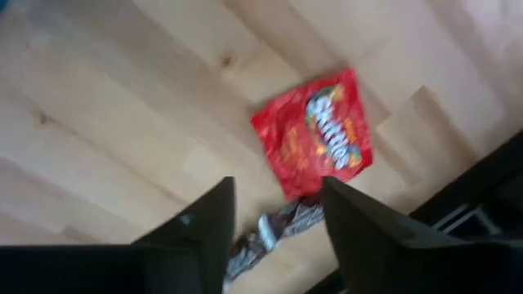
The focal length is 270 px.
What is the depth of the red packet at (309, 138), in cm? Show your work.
Physical size ≈ 7.5 cm
Edge pixels: (266, 156), (365, 117)
Apparent size = √((365 − 266)² + (156 − 117)²) = 106 px
Depth = focal length × physical size ÷ apparent size = 270 × 7.5 ÷ 106 = 19.1 cm
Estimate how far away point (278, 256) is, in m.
0.250
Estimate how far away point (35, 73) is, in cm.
15.8
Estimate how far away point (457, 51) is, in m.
0.178
